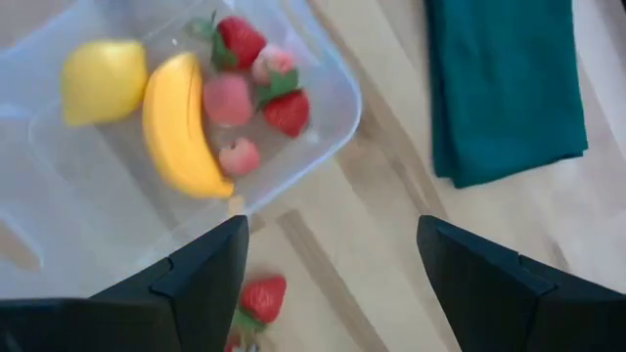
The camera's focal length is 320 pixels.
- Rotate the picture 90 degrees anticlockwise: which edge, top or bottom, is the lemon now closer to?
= bottom
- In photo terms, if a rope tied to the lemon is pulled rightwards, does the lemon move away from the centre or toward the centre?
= toward the centre
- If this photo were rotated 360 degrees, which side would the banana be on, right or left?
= left
